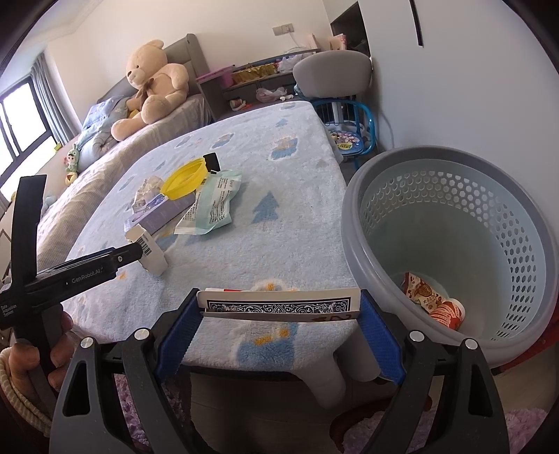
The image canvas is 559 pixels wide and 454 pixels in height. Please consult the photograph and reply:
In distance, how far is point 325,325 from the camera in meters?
0.144

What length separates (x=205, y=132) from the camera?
0.586 meters

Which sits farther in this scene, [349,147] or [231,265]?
[349,147]

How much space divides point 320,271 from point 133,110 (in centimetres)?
212.4

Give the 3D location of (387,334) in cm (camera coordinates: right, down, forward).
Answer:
(4.2, 3.9, 7.0)

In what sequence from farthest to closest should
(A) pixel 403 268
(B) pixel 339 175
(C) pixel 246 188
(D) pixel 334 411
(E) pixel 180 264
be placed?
(D) pixel 334 411, (A) pixel 403 268, (C) pixel 246 188, (B) pixel 339 175, (E) pixel 180 264

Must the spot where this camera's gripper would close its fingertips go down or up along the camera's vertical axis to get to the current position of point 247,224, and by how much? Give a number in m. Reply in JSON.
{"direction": "up", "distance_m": 0.047}

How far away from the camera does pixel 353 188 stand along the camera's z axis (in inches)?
7.52

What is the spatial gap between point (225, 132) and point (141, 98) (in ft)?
4.769

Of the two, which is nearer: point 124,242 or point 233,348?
point 233,348

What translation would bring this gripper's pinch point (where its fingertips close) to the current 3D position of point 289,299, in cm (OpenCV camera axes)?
(0.3, -0.4, -2.5)

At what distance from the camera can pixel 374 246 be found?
0.286 meters

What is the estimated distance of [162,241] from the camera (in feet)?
0.873

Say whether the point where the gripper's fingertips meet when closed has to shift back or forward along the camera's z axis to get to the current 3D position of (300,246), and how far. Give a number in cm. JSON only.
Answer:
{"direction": "forward", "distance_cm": 7.1}

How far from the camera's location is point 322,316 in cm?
10.3

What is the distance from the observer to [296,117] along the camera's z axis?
45.2 cm

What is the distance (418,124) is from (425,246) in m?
0.424

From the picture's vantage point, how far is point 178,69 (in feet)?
3.701

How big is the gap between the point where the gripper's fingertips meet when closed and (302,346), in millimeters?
47

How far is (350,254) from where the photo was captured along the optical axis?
157 millimetres

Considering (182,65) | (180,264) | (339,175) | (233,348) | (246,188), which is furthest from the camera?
(182,65)

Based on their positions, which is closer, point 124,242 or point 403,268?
point 124,242

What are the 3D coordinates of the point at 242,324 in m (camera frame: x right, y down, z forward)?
(-0.030, 0.072, 0.160)

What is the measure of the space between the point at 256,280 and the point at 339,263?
73 mm

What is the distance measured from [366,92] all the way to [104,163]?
1.352m

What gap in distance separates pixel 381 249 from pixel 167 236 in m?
0.319

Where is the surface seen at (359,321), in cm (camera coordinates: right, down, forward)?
(4.1, 4.6, 10.1)
